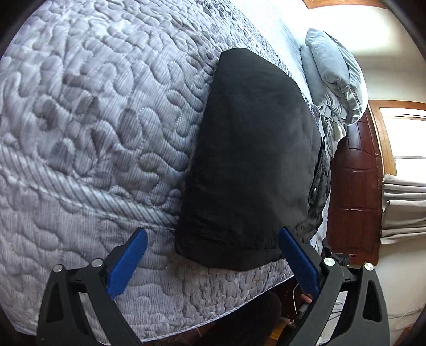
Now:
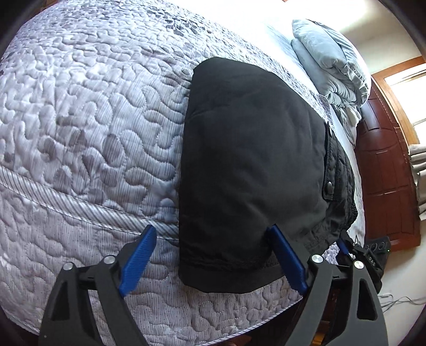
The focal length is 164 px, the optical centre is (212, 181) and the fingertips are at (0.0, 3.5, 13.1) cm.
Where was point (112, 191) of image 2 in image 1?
[123, 176]
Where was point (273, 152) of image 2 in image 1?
[283, 151]
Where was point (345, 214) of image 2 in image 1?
[316, 219]
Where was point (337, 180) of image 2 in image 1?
[319, 188]
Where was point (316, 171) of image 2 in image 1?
[308, 177]
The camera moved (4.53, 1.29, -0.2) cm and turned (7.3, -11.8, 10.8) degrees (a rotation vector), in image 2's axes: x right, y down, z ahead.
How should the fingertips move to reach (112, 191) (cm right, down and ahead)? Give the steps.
Match in image 1: (123, 176)
Lens distortion: too large to triangulate
Depth by eye ≈ 12.3 cm
Right of the camera ≈ -8.7 cm
Down from the camera ≈ 0.9 cm
From the fingertips = (right, down, depth) − fingertips = (-8.7, 0.9, 12.3) − (0.0, 3.5, 13.1) = (-8.7, -2.6, -0.8) cm
Would the fingertips close on that exact spot? no
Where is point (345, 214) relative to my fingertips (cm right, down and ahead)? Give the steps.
Match in image 1: (316, 219)
Lens distortion: too large to triangulate
Depth by eye ≈ 21.4 cm
Right of the camera ≈ 23.5 cm
Down from the camera ≈ 5.9 cm
From the fingertips = (right, down, depth) − fingertips = (23.5, 5.9, 21.4) − (0.0, 3.5, 13.1) = (23.5, 2.4, 8.3) cm
Would the fingertips close on that exact spot? no
